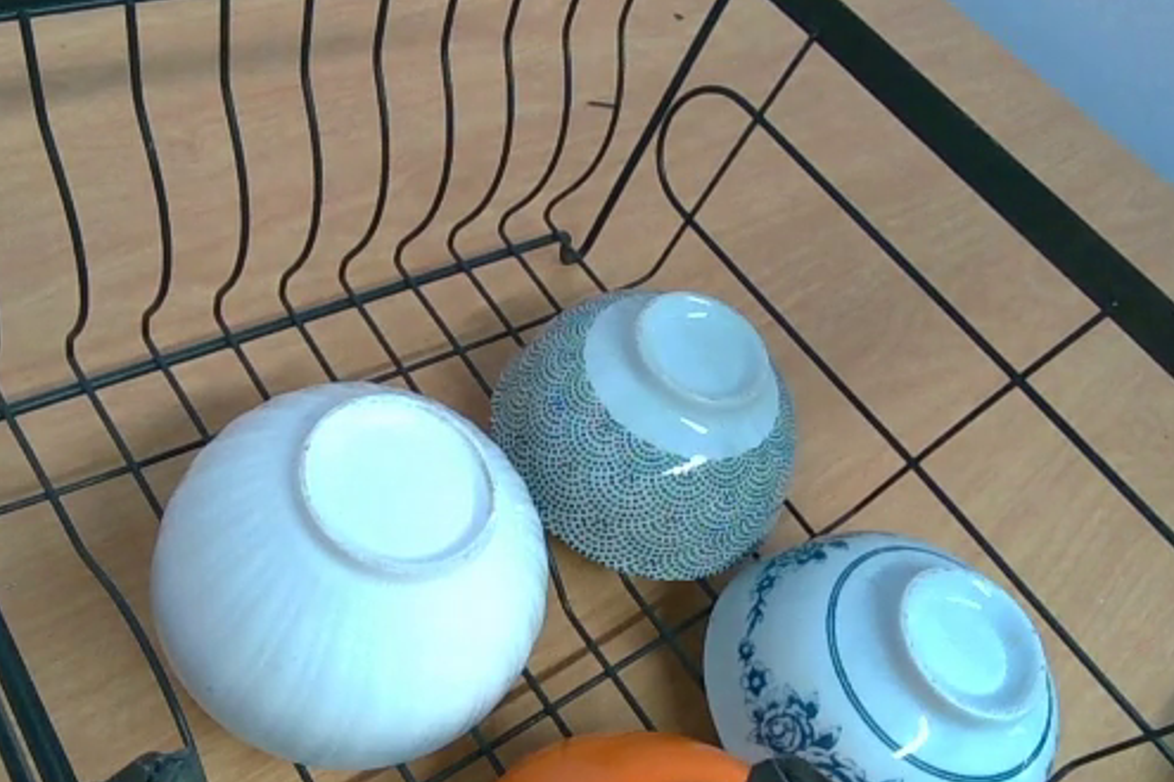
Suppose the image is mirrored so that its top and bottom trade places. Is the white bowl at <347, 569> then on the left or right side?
left

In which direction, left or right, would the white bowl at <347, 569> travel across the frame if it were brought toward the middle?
right

